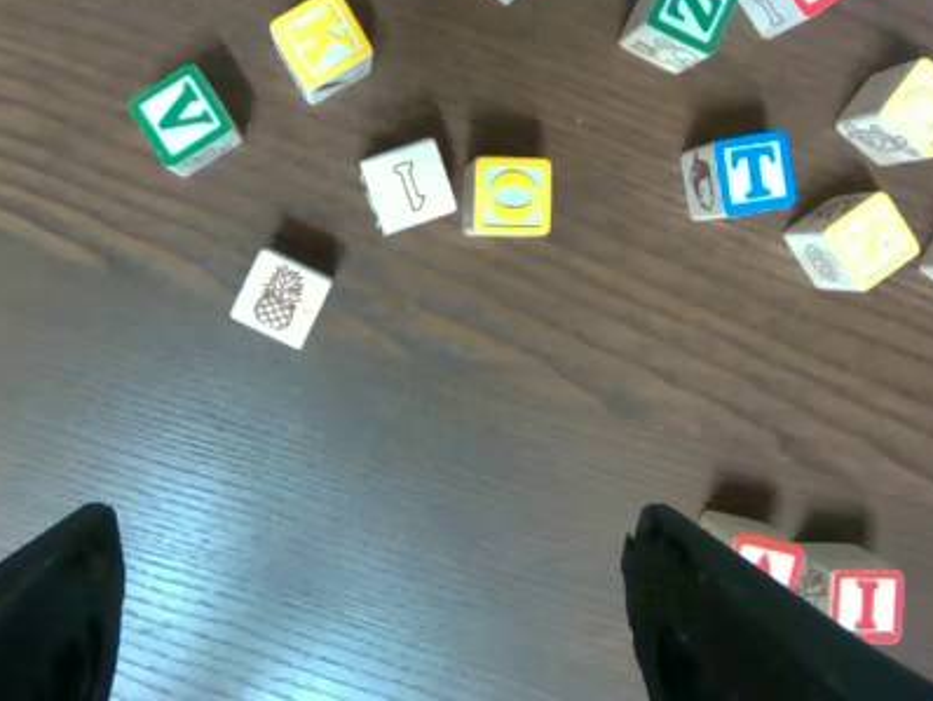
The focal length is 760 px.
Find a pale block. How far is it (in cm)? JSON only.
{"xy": [406, 184], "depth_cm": 29.2}
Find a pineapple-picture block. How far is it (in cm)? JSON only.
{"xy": [277, 305], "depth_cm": 29.2}
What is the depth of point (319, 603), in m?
0.326
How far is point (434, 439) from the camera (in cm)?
32.6
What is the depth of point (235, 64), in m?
0.319
